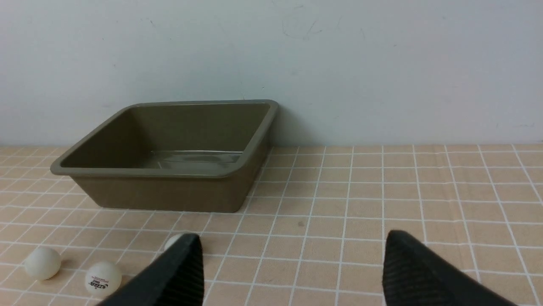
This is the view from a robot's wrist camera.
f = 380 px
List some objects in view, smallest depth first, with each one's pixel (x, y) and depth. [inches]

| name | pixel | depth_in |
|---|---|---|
| white ball | [102, 279] | 17.5 |
| white ball | [43, 263] | 19.3 |
| dark brown plastic bin | [206, 156] | 27.9 |

